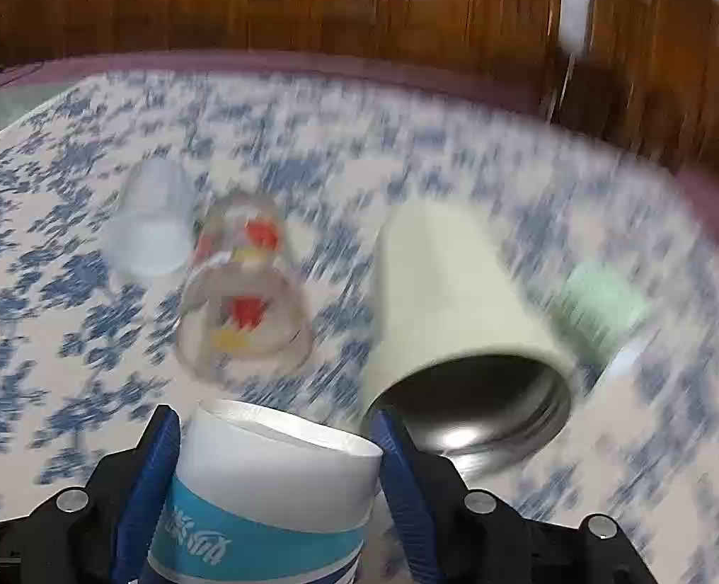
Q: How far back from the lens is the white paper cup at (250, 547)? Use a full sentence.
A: Relative to the camera, the white paper cup at (250, 547) sits at a depth of 3.2 in.
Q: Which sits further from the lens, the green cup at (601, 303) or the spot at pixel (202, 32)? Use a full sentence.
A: Of the spot at pixel (202, 32) and the green cup at (601, 303), the more remote from the camera is the spot at pixel (202, 32).
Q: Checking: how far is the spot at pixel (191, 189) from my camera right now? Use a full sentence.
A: From the lens, the spot at pixel (191, 189) is about 10.8 in away.
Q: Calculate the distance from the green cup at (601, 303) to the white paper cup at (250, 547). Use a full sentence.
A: Between the green cup at (601, 303) and the white paper cup at (250, 547), the distance is 9.5 in.
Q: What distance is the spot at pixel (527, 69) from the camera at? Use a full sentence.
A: In camera coordinates, the spot at pixel (527, 69) has a depth of 41.9 in.
